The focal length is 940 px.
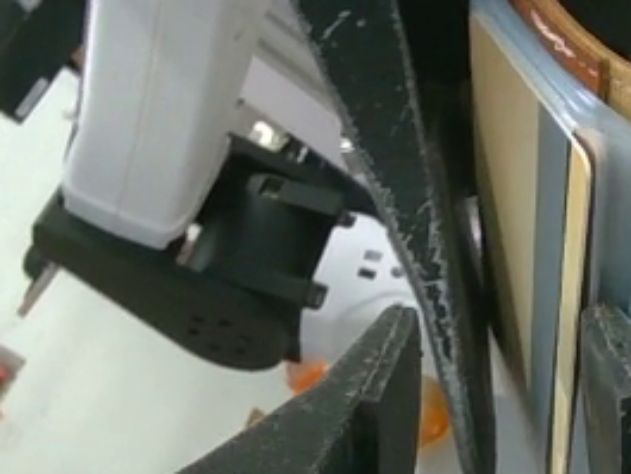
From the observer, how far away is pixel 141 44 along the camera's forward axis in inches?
13.73

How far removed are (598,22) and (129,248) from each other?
0.313 m

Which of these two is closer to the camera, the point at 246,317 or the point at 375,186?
the point at 375,186

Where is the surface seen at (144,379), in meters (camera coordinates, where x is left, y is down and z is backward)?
(0.475, 0.407, -2.825)

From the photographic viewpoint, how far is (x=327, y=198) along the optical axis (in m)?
0.476

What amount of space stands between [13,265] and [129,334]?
1.194ft

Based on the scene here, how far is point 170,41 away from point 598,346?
255mm

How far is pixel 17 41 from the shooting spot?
3.873 feet

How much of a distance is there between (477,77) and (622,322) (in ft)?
0.214

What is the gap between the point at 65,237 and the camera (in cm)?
44.0

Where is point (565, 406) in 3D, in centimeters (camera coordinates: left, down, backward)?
(-4.3, 2.9, -15.8)

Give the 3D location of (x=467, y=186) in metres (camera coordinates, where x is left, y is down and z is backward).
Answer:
(-0.031, -0.010, -0.192)

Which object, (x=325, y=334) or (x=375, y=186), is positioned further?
(x=325, y=334)

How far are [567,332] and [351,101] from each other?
60mm

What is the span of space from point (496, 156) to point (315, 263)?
0.303m

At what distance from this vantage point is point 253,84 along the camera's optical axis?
764mm

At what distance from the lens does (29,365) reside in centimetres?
272.0

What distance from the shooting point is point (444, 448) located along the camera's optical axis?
894 millimetres

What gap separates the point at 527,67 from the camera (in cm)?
14.6

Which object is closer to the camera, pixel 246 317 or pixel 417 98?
pixel 417 98

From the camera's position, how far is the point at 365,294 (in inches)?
17.84
